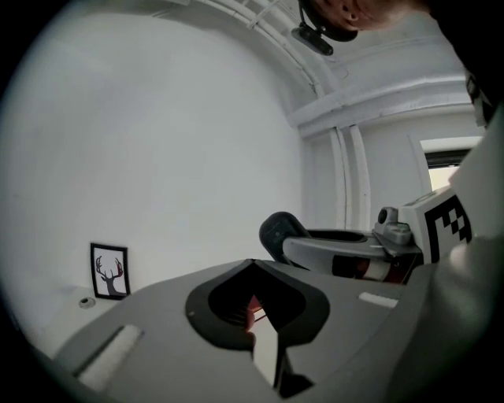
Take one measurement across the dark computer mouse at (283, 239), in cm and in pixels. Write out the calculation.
Physical size ≈ 5.6 cm
Edges: (268, 253), (301, 224)
Apparent size = √((301 - 268)² + (253 - 224)²) = 44 px
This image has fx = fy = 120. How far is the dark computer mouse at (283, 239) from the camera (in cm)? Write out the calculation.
Distance from the camera = focal length · physical size / apparent size = 120 · 5.6 / 44 = 15.3 cm
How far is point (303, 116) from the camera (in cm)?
89.6
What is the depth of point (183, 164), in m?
0.457
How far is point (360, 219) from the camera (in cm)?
73.8
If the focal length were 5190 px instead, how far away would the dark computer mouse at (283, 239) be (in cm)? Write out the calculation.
Distance from the camera = focal length · physical size / apparent size = 5190 · 5.6 / 44 = 660.5 cm
